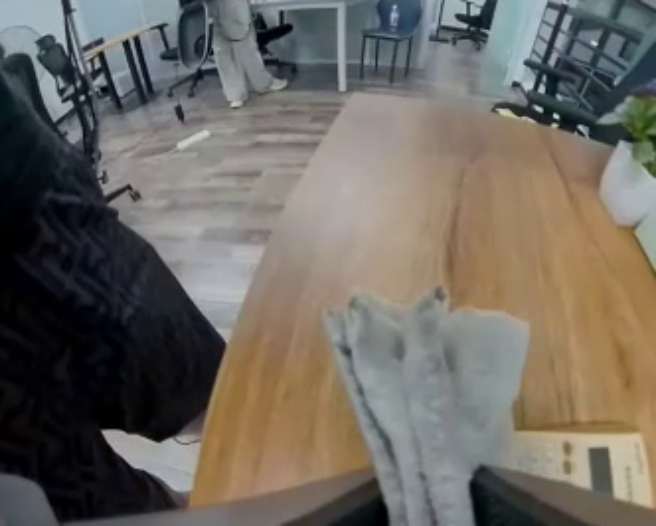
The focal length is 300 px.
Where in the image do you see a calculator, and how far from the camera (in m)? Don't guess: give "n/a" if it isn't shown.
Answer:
x=591, y=459, 0.092m
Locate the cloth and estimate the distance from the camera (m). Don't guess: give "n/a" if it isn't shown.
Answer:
x=425, y=406, 0.093m
